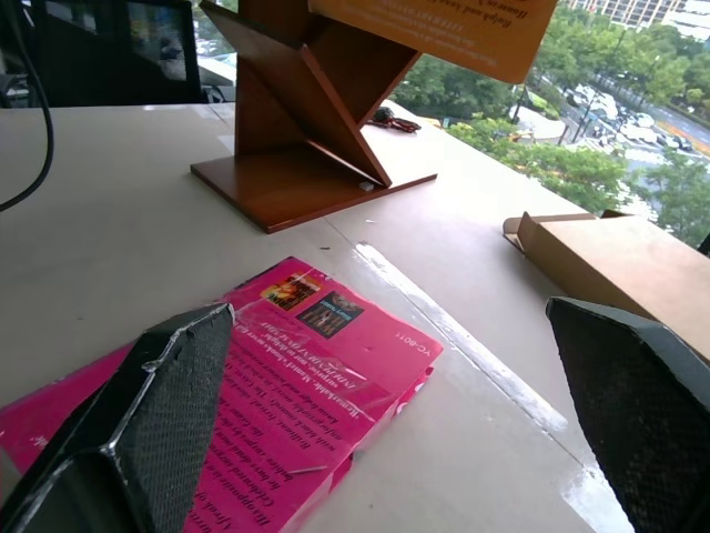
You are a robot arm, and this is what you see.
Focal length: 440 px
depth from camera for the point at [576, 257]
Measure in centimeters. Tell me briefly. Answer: Seen from the camera, the point at [576, 257] lies at a depth of 42.2cm.
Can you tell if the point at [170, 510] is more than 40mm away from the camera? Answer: Yes
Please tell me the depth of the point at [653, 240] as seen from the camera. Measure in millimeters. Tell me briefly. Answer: The z-distance from the camera to the point at [653, 240] is 487mm.
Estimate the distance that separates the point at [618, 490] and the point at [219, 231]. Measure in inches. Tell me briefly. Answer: The direct distance between the point at [618, 490] and the point at [219, 231] works out to 15.6in.
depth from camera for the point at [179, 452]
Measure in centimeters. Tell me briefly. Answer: The distance between the lens and the point at [179, 452] is 7.2cm.
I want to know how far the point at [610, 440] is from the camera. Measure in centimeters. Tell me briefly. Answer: The z-distance from the camera to the point at [610, 440] is 7.7cm.
